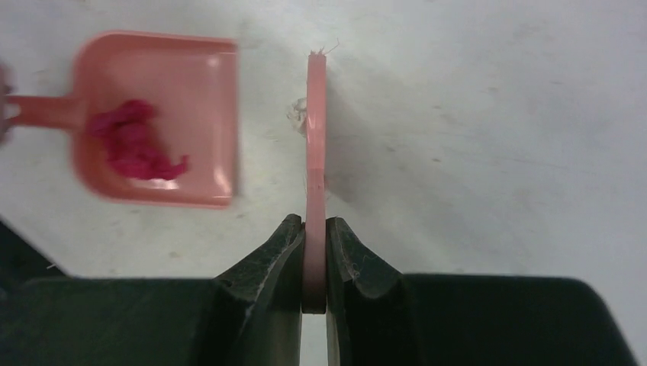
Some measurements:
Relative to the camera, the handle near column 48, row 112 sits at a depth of 27.4 cm.
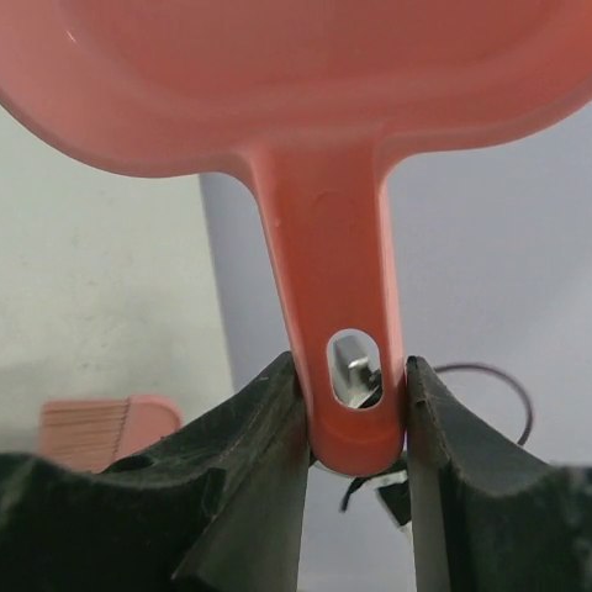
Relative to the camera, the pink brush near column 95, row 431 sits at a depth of 43.6 cm.
